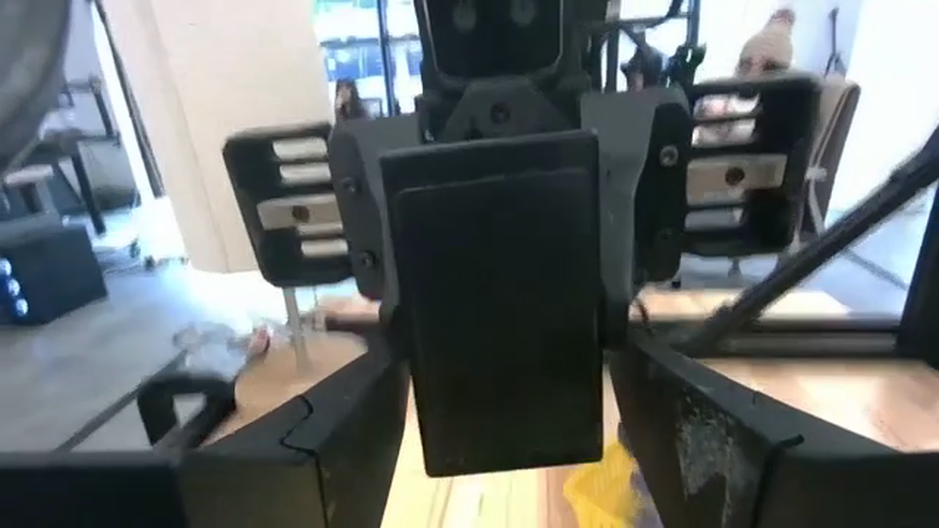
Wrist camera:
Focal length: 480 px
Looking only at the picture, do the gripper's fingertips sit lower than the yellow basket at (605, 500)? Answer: No.
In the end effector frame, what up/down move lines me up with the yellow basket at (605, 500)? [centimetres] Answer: About 19.0cm down.
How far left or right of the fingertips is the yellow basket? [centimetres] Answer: I'd say 7.5cm to the right.
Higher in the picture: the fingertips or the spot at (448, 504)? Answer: The fingertips are higher in the picture.
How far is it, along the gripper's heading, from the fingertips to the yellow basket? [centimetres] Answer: Estimated 14.0cm.
